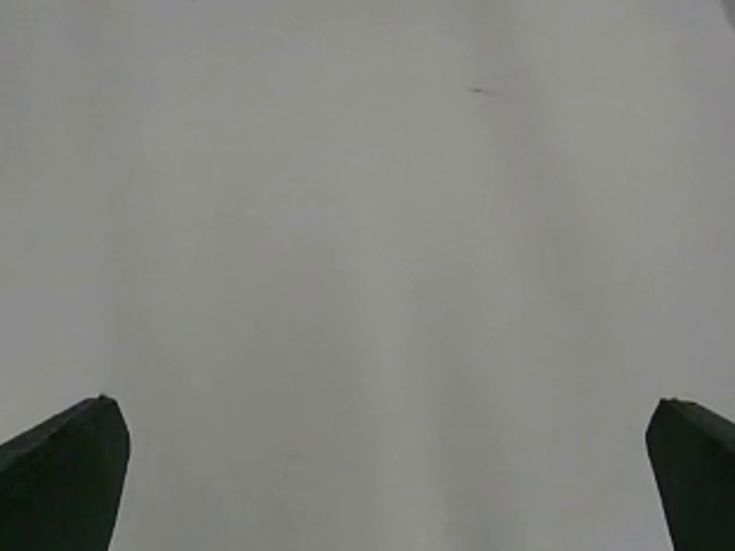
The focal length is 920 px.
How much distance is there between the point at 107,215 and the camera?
0.45 meters

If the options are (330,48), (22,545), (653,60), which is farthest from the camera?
(330,48)

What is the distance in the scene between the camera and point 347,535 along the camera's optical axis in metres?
0.38

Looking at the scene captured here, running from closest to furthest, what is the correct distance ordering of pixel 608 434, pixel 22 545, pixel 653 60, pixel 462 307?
1. pixel 22 545
2. pixel 608 434
3. pixel 462 307
4. pixel 653 60

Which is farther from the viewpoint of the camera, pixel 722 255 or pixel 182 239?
pixel 182 239

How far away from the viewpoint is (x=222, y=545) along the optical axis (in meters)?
0.38

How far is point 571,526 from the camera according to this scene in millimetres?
362

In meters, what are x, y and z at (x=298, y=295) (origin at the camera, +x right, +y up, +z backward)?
(-0.031, -0.009, -0.418)

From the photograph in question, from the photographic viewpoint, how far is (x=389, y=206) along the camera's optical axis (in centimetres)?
42.5

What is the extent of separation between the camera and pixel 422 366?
39.6 centimetres

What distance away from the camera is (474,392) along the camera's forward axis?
1.275ft

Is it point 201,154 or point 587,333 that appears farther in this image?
point 201,154

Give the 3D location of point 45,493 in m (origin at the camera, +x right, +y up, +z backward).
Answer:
(-0.041, -0.028, -0.116)

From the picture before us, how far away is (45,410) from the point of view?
420mm

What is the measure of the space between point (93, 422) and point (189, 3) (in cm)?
38.9

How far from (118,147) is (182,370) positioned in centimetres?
12.3

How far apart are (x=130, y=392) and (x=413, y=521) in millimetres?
141

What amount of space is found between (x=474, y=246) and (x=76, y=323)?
0.19 meters

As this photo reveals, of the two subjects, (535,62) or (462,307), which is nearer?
(462,307)

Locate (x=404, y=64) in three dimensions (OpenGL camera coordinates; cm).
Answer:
(1.8, 10.2, -45.0)

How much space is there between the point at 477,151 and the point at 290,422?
150 mm

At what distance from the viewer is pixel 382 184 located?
43.0 centimetres

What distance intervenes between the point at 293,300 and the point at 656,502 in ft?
0.58
